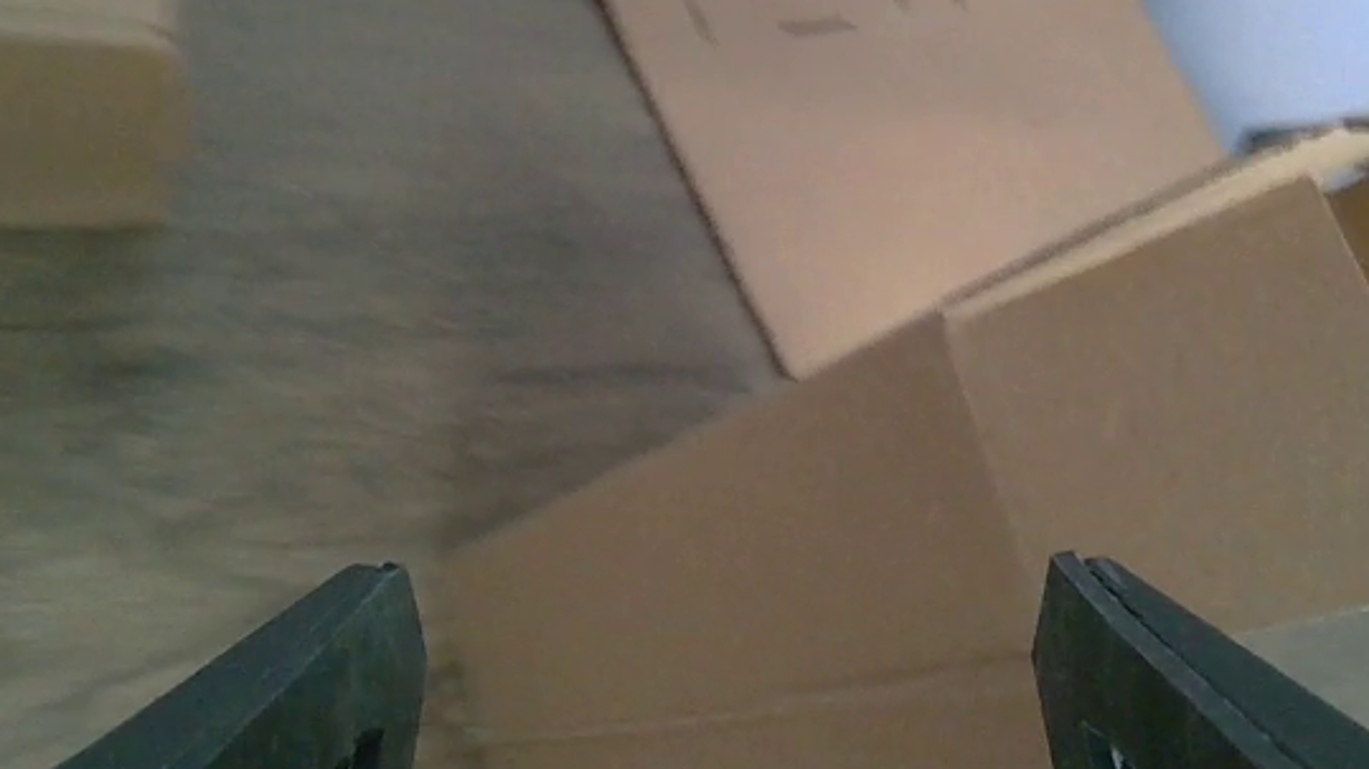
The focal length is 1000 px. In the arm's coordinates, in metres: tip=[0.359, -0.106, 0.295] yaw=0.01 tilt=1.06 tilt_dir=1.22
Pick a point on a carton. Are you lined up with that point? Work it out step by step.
Carton: at (755, 643)
Where the gripper would land if lowered vertically: (240, 762)
Offset right in the image ≈ 0.071 m
Offset up in the image ≈ 0.017 m
Image right, in the arm's axes = (cos(yaw), sin(yaw)) = (cos(0.01), sin(0.01)) = (1.000, 0.010)
Image up, in the arm's axes = (-sin(yaw), cos(yaw)) = (-0.010, 1.000)
Move = offset right × image right + offset up × image up = 0.071 × (1.000, 0.010) + 0.017 × (-0.010, 1.000) = (0.071, 0.018) m
New position = tip + move = (0.359, -0.106) + (0.071, 0.018) = (0.430, -0.088) m
Distance to move = √(0.071² + 0.018²) = 0.073 m
Lined up (within 0.02 m)? 0.073 ≥ 0.02, so no
